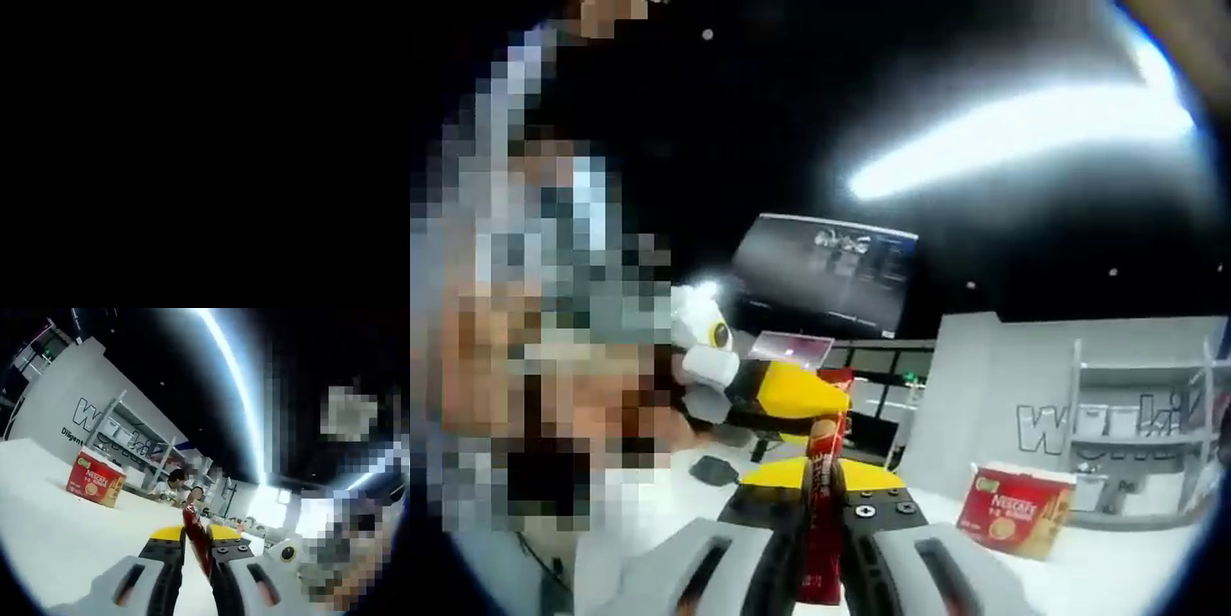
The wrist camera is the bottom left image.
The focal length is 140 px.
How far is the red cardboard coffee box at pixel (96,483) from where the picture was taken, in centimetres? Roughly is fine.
Roughly 43 centimetres
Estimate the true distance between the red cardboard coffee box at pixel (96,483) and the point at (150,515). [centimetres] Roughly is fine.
Roughly 42 centimetres
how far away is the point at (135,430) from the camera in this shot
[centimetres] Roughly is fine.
Roughly 265 centimetres
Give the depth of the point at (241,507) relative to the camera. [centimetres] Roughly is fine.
Roughly 460 centimetres
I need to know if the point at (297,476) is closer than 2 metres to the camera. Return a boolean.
False
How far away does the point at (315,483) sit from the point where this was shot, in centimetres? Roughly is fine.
Roughly 310 centimetres
